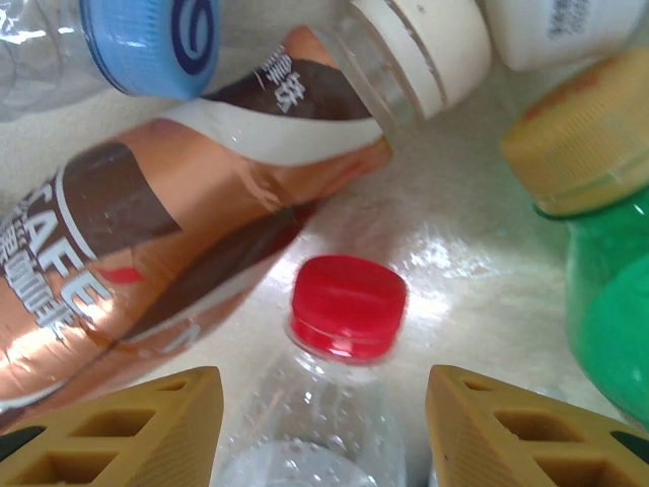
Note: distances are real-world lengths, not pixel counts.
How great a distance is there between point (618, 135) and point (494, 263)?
6.2 centimetres

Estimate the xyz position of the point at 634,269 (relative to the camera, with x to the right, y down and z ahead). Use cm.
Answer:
(6.0, 0.5, 7.6)

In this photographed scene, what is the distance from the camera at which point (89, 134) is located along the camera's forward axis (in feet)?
0.427

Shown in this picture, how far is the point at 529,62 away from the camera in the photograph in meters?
0.076

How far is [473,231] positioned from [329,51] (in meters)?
0.072

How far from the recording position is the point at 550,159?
0.243 feet

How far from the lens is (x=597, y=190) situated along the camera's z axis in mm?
71

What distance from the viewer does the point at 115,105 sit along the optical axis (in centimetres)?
12.5

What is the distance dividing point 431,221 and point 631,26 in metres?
0.066

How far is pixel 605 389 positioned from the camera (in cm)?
9.1

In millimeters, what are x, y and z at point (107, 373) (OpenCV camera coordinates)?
(-51, 32, 94)

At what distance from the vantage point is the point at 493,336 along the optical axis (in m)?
0.133

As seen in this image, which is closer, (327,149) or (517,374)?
(327,149)

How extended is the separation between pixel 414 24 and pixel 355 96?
0.017 metres

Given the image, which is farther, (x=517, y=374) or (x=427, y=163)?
(x=517, y=374)

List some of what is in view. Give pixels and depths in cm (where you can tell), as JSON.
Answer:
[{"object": "green bottle", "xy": [608, 294], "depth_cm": 8.1}, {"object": "clear red-capped bottle", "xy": [343, 312]}, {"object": "brown-labelled bottle", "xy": [152, 233], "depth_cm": 8.1}]

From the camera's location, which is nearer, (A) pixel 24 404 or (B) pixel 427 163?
(A) pixel 24 404

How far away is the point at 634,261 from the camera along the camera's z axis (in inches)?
2.97
